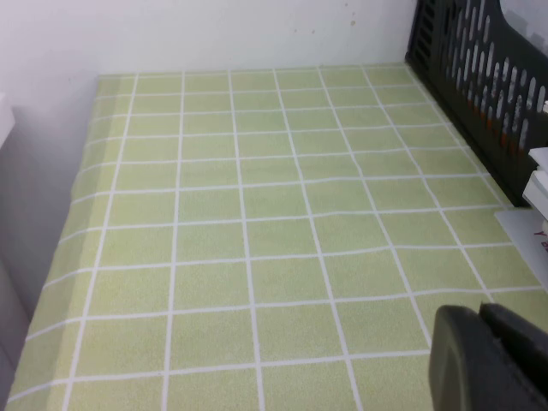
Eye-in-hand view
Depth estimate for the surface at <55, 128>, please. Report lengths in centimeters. I'd estimate 57.5 centimeters.
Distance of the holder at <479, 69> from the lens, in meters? 0.439 meters or so.
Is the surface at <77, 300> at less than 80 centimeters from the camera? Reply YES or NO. YES
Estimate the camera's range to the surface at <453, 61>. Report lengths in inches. I'd estimate 19.1 inches.
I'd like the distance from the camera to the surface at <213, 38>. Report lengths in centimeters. Estimated at 54.2 centimeters.
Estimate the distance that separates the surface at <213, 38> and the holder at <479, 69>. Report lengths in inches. Best guess: 10.4 inches.
